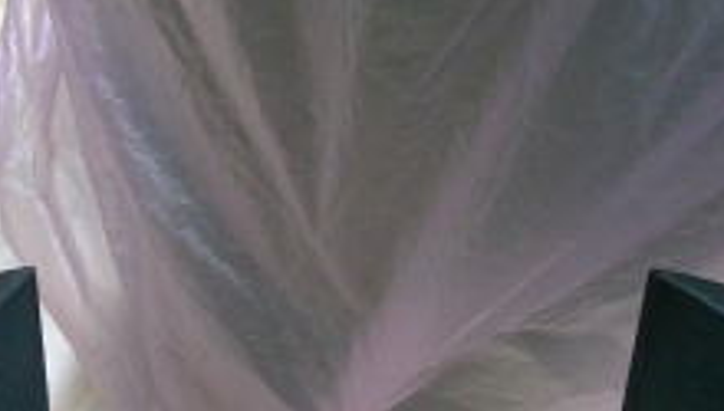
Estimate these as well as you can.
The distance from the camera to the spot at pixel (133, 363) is 17.0 cm.
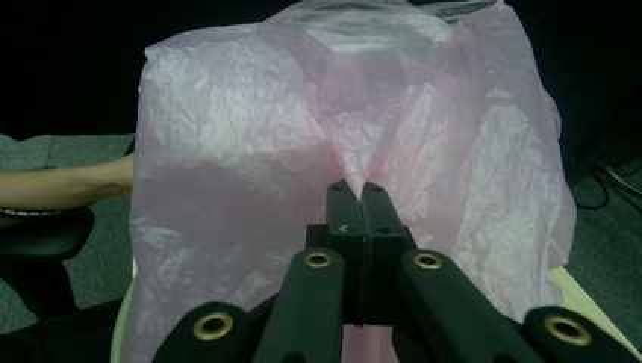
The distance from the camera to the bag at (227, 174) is 14.7 cm.
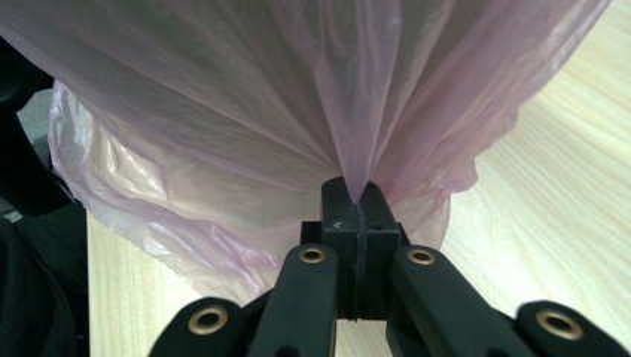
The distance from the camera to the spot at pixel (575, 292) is 17.7 cm.
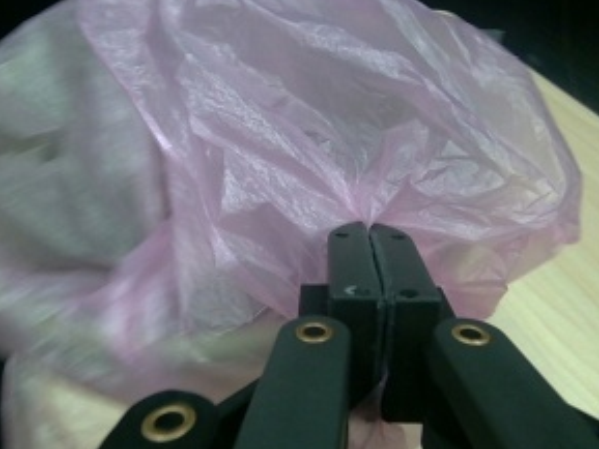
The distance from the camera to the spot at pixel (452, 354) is 6.4 cm.
